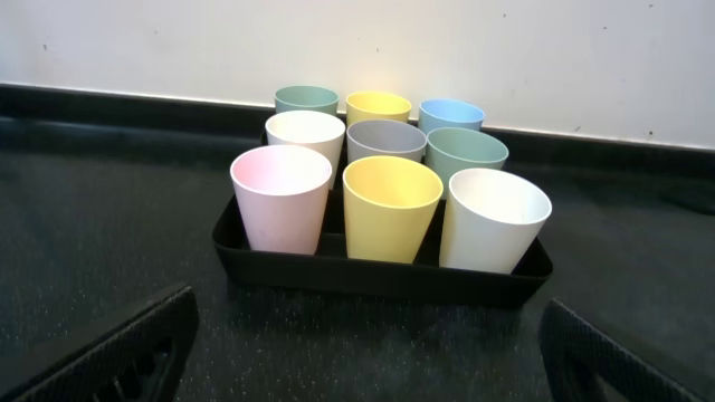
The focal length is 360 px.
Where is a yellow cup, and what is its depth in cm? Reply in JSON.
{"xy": [391, 209], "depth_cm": 25.2}
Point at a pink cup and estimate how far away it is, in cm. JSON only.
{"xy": [282, 199], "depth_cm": 25.4}
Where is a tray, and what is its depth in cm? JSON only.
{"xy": [380, 280], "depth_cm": 27.9}
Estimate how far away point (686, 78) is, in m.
0.447
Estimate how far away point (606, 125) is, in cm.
48.2
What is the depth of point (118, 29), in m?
0.462
